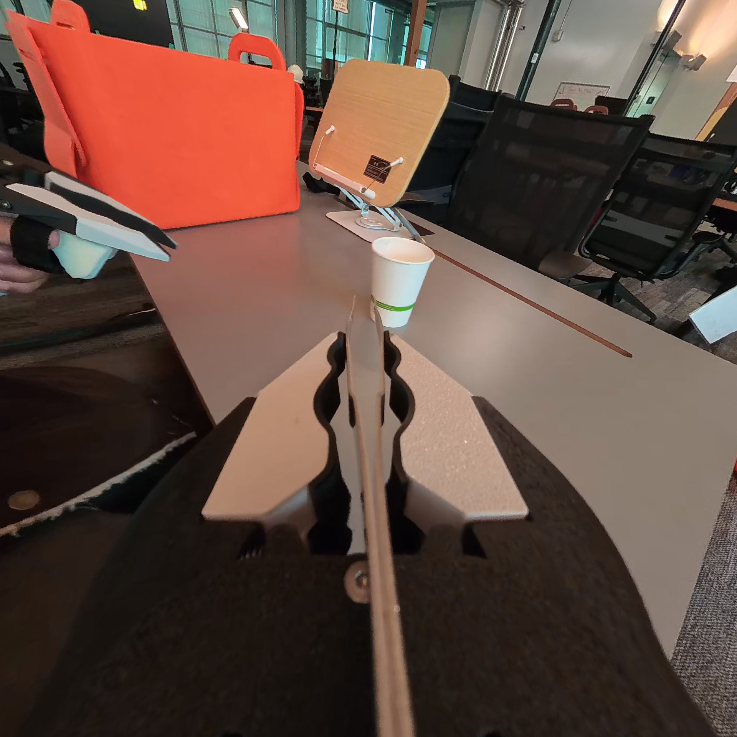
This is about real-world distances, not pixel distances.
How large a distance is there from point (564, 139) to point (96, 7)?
8192 millimetres

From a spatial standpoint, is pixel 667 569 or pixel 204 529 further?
pixel 667 569

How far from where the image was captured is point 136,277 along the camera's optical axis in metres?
1.748

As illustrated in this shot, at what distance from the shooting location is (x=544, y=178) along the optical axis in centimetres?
96.2

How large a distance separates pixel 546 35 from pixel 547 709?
7.074 ft

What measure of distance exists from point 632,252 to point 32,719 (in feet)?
8.358

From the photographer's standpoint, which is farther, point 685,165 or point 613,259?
point 613,259

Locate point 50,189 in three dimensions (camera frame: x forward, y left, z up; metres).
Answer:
(0.259, 0.266, 0.150)

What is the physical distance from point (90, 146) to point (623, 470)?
860 mm

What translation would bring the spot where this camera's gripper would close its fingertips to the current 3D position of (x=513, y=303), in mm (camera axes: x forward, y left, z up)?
(445, -281, 110)

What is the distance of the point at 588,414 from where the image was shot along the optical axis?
0.391m

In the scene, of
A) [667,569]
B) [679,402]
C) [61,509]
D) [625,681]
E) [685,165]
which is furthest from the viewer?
[685,165]

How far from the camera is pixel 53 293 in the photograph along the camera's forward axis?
5.068 feet

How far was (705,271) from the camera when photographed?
3.267m

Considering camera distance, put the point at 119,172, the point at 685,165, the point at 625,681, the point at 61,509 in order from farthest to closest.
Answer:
the point at 685,165 > the point at 119,172 > the point at 61,509 > the point at 625,681

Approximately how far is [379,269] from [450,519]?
0.393 m

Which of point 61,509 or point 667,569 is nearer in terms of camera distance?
point 61,509

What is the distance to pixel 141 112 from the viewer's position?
49.7 cm

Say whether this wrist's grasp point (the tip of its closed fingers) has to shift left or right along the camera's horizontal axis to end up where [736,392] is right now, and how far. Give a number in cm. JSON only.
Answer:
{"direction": "right", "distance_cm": 56.3}

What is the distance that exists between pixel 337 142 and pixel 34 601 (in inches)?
33.60

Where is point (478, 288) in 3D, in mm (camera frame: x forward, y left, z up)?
(625, -223, 162)

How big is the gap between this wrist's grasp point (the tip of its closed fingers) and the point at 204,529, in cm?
10.8

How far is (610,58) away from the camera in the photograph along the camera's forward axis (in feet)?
16.074

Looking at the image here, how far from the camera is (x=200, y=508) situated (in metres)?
0.064

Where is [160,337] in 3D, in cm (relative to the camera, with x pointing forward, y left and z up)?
(140.5, 94.5, 14.0)

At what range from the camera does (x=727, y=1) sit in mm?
4544

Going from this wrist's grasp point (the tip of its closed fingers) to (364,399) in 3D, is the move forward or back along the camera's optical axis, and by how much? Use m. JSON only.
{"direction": "forward", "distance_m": 0.198}
